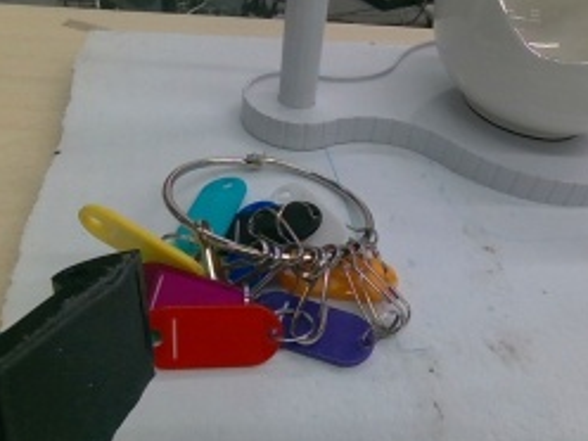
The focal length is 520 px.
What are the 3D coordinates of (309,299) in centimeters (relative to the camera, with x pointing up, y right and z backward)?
(-3.0, 0.6, -19.2)

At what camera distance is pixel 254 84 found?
0.293 metres

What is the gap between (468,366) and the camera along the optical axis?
0.602 ft

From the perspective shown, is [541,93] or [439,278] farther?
[541,93]

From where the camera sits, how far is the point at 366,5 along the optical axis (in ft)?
6.823

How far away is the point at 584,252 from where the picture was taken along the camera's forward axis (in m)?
0.235

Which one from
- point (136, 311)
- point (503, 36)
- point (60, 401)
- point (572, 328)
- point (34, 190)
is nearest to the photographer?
point (60, 401)

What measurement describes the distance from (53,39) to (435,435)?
0.357m

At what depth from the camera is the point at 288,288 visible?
195 mm

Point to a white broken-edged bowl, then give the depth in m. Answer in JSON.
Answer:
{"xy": [565, 41], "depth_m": 0.311}

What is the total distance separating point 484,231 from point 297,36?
0.432 feet

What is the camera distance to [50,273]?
0.659 ft

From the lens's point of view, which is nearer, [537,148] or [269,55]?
[537,148]

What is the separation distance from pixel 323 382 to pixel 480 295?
0.080 metres

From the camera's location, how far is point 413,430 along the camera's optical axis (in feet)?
0.538

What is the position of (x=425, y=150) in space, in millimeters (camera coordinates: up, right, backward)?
(38, 73, -279)

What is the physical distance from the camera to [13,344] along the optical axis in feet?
0.205

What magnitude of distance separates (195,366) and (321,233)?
0.232ft
